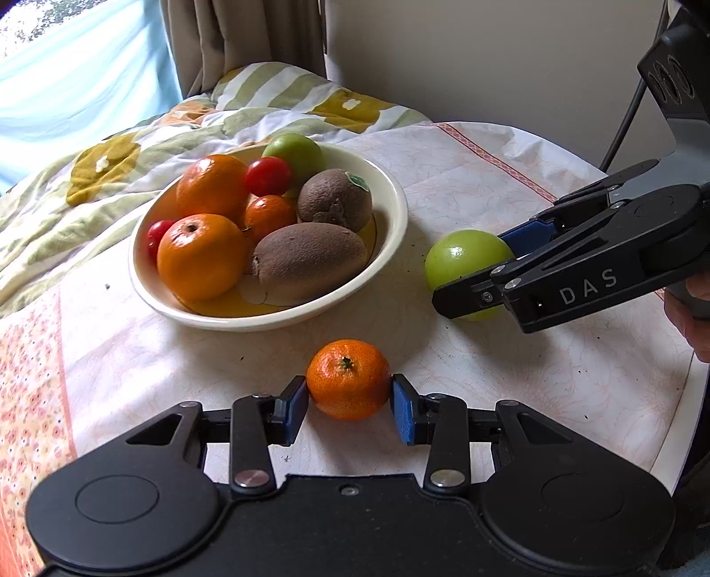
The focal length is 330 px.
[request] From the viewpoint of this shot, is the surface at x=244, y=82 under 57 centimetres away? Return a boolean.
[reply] false
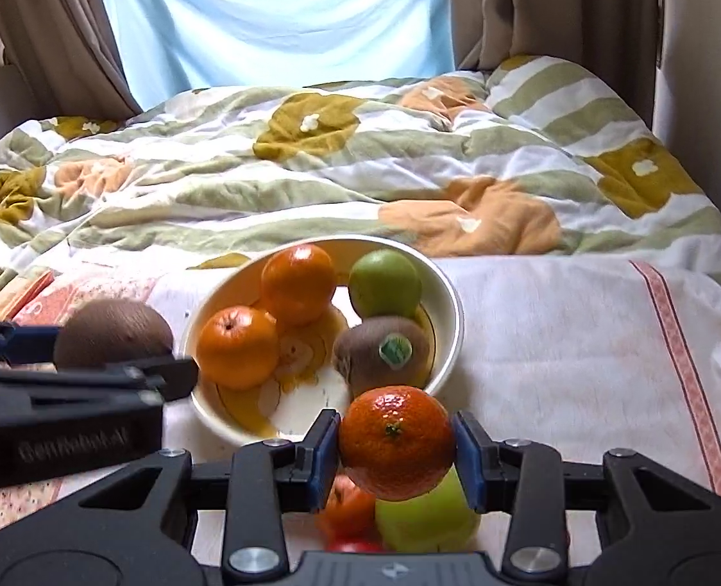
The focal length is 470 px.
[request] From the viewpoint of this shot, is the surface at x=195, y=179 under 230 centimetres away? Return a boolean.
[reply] true
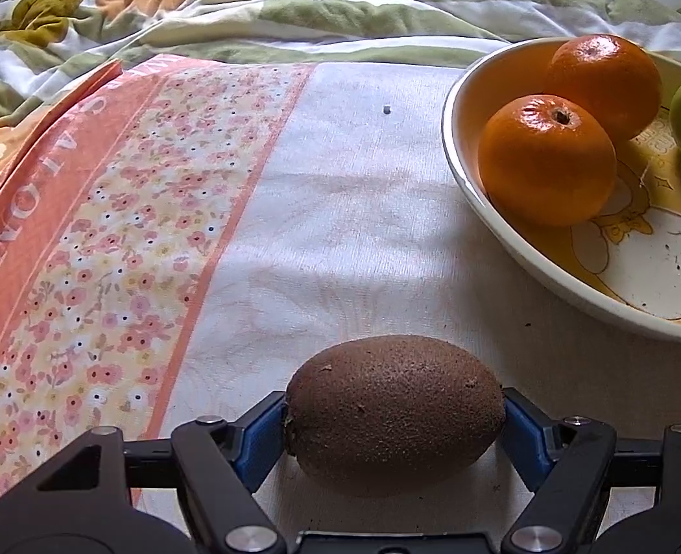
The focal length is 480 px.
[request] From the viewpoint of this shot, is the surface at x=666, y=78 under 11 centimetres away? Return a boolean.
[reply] false
